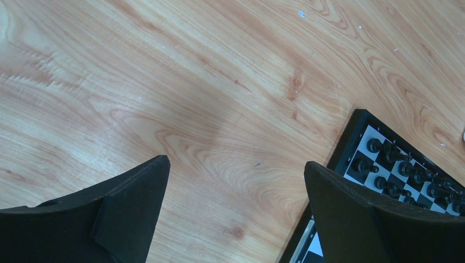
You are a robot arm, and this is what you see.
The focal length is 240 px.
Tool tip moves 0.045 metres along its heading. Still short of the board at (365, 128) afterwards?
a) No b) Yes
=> b
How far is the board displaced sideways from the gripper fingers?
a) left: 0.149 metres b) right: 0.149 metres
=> b
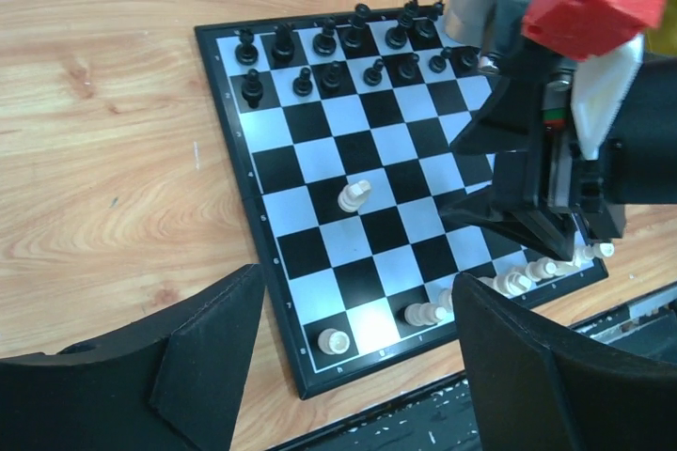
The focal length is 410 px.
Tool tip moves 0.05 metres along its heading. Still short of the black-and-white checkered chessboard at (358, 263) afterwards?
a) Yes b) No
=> a
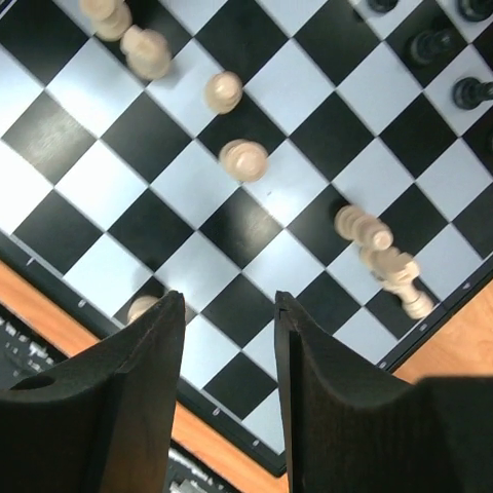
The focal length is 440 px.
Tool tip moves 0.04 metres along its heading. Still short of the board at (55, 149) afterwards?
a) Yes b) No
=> a
